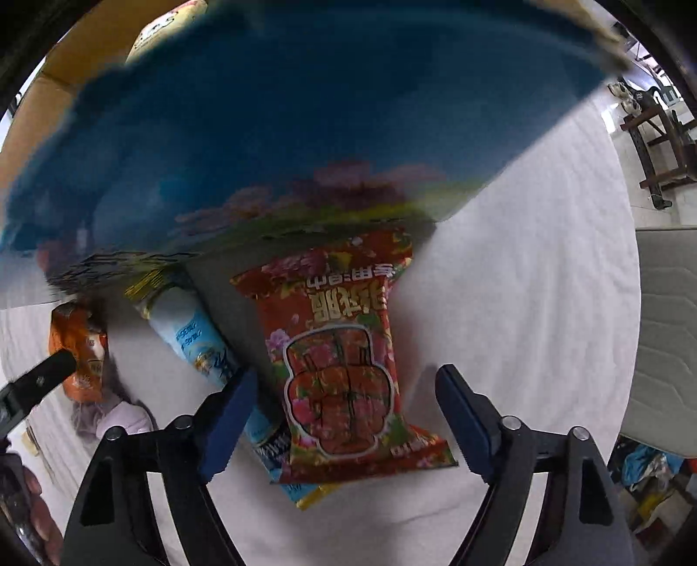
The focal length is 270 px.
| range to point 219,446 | 2.7 in |
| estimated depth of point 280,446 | 4.3 in |
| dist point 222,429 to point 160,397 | 3.6 in |
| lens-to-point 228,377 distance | 4.5 in |
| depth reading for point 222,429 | 2.8 in |
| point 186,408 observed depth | 4.8 in |
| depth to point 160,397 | 4.9 in |
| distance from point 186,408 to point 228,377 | 1.8 in |
